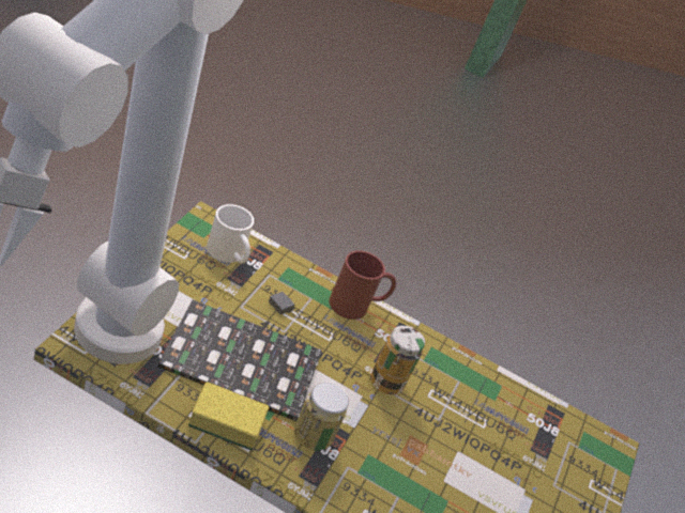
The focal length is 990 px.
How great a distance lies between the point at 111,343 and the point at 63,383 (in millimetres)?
1004

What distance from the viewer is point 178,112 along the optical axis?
129.4 centimetres

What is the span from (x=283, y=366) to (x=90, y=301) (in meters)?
0.337

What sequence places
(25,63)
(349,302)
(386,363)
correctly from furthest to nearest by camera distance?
(349,302) → (386,363) → (25,63)

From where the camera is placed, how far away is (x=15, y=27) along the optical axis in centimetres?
109.4

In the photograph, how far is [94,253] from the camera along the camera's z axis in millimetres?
1528

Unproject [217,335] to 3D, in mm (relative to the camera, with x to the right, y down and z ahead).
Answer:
(-212, 134, 1678)

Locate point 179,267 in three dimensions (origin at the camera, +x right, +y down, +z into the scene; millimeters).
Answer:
(-296, 20, 1789)

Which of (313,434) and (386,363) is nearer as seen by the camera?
(313,434)

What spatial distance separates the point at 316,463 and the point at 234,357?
0.230 m

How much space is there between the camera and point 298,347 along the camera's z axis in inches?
67.48

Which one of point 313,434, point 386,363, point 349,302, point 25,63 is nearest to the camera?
point 25,63

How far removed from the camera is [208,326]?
66.38 inches

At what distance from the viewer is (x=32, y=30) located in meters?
1.093

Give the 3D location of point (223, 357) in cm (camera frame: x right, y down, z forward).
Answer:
(-19.8, 16.8, 164.4)

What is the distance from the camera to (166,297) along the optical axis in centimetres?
155.8

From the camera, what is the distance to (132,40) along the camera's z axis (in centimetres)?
112.8

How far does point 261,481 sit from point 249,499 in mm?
945

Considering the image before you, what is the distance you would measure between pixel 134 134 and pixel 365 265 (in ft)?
2.071

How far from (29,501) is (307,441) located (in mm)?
962

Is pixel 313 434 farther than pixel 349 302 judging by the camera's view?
No

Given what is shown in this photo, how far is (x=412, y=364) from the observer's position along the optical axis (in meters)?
1.665
